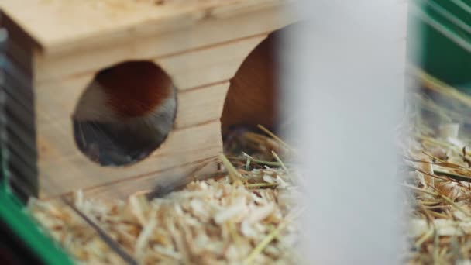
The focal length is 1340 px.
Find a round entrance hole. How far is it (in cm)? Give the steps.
Location: (254, 91)
Endpoints: (230, 137), (277, 30)
Size in the image = √((277 − 230)² + (137 − 30)²) = 117 px
Actual size ≈ 5.3 cm
Depth = focal length × actual size / size in the image = 1340 × 5.3 / 117 = 60.7 cm
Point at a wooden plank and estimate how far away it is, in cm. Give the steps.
Location: (165, 61)
Endpoints: (35, 70), (264, 36)
Size in the image = √((264 − 35)² + (70 − 36)²) = 232 px
Actual size ≈ 8.6 cm
Depth = focal length × actual size / size in the image = 1340 × 8.6 / 232 = 49.7 cm
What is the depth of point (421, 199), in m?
0.518
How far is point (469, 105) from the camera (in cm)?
64.0
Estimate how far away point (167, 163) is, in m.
0.517
